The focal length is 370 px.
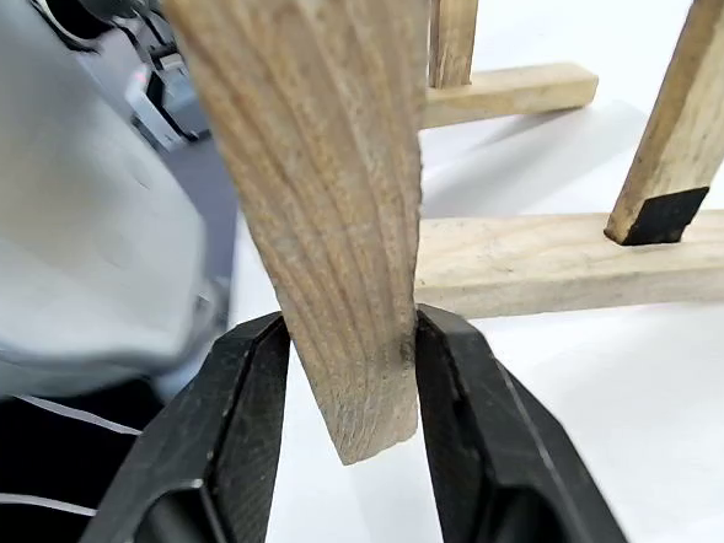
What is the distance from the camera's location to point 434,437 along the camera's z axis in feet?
0.24

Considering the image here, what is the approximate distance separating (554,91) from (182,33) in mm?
281

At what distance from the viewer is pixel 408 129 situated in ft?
0.21

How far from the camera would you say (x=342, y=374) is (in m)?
0.09

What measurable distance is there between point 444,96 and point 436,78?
1.4 centimetres

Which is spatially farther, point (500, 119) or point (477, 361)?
point (500, 119)

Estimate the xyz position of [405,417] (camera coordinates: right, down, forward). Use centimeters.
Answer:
(1.3, 4.5, 11.3)

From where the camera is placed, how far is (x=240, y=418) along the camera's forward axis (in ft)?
0.20

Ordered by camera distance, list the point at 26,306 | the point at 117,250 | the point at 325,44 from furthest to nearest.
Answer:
the point at 117,250
the point at 26,306
the point at 325,44

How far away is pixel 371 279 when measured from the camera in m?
0.07

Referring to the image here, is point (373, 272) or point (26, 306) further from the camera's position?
point (26, 306)

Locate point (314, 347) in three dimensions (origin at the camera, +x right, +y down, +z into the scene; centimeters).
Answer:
(-1.1, 1.7, 8.2)

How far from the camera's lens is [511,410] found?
60 mm

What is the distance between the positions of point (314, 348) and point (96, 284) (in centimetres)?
17.9

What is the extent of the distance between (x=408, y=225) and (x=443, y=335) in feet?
0.07

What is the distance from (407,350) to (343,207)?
0.04 meters

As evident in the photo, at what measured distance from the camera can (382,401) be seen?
0.336 ft

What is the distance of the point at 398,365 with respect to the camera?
9.3 centimetres

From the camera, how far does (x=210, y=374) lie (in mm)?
66

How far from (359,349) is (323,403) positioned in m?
0.02

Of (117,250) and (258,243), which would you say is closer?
(258,243)

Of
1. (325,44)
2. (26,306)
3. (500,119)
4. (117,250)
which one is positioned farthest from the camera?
(500,119)

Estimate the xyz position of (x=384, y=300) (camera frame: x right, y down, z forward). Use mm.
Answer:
(5, 6, 79)
